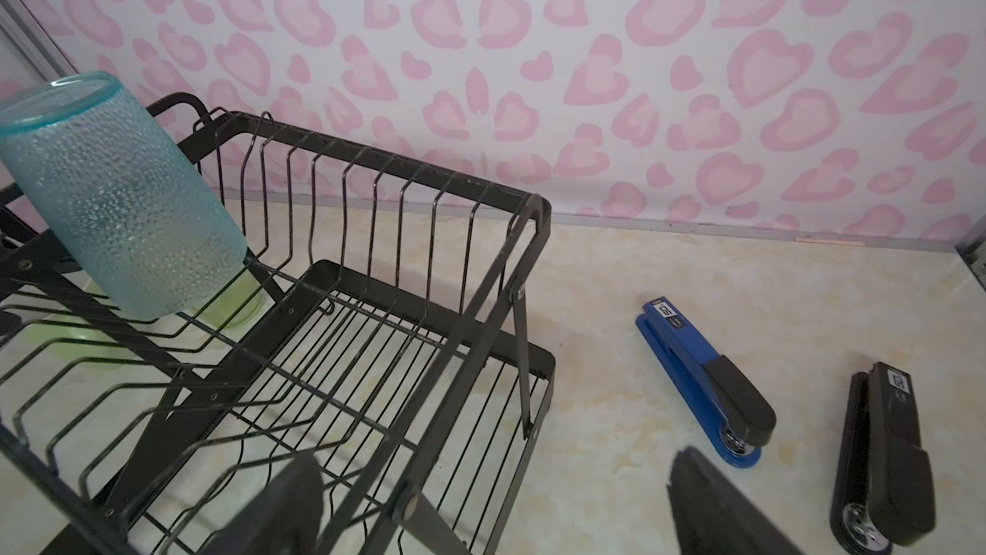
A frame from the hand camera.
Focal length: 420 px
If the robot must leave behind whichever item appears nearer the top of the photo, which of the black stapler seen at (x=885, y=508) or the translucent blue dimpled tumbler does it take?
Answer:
The black stapler.
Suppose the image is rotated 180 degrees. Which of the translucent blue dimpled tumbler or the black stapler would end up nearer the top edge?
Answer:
The black stapler.
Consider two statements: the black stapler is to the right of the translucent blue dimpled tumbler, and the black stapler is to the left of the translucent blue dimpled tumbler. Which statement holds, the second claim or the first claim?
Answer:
The first claim.
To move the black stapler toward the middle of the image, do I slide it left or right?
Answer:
Left.
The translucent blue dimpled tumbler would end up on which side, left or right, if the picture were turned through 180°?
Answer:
Right.
